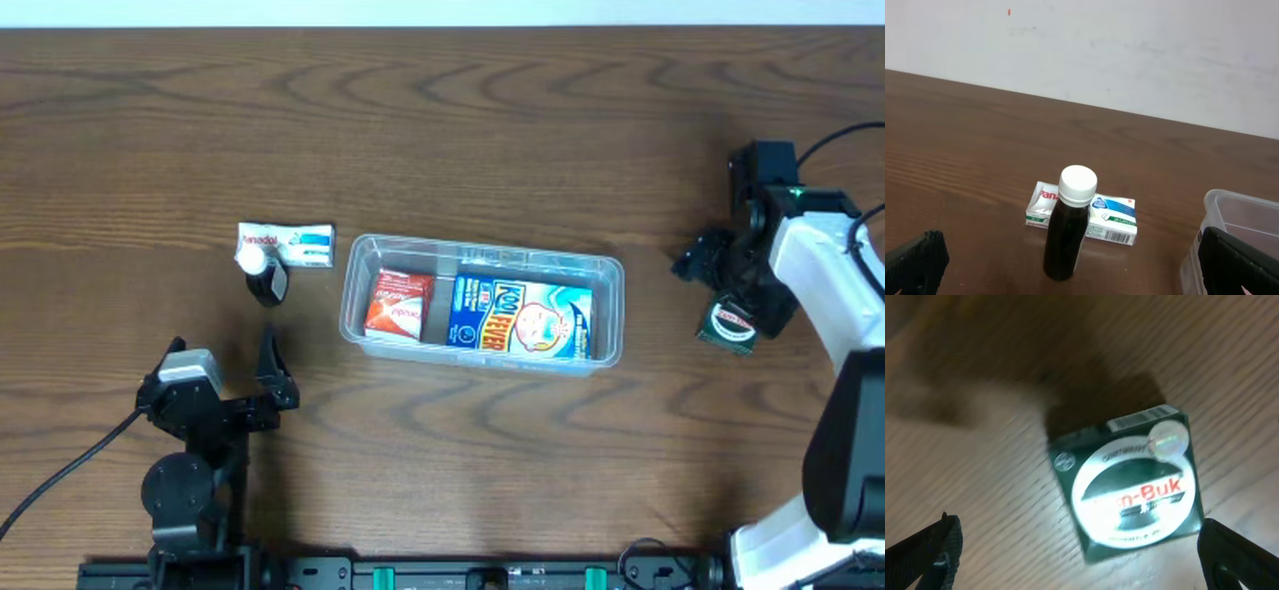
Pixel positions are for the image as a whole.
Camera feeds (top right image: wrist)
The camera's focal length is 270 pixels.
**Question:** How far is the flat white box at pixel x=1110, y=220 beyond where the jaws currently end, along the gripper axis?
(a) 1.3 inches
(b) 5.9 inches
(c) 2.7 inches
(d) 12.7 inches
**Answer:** b

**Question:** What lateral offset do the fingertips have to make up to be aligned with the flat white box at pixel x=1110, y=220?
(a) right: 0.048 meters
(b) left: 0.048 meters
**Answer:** a

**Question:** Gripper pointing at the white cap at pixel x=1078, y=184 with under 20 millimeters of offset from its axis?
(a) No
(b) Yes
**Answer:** a

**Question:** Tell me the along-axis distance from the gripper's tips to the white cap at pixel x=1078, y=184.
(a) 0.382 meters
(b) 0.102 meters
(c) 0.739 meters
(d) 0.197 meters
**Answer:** b

